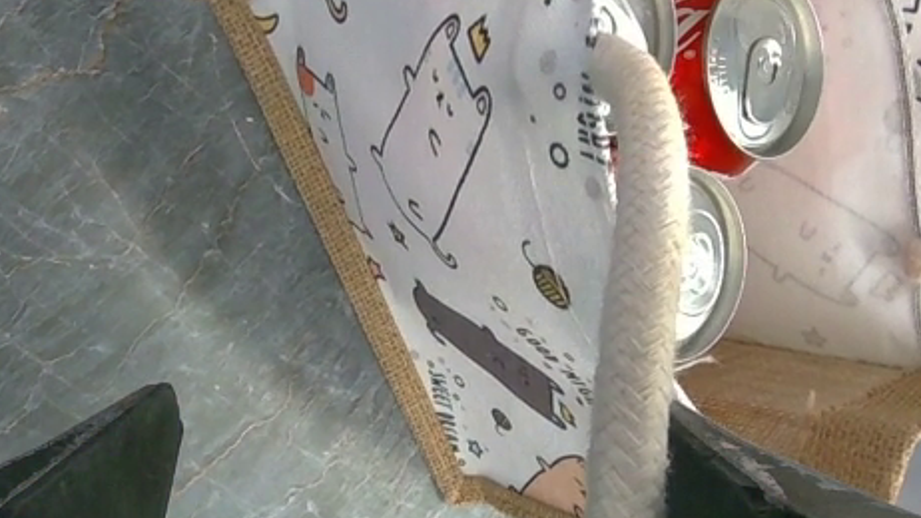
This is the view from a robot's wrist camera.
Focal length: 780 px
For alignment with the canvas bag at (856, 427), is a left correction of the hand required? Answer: No.
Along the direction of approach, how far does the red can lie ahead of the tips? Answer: Approximately 11.2 cm.
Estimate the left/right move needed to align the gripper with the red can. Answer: 9.9 cm right.
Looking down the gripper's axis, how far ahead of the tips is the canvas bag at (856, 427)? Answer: Approximately 3.1 cm.
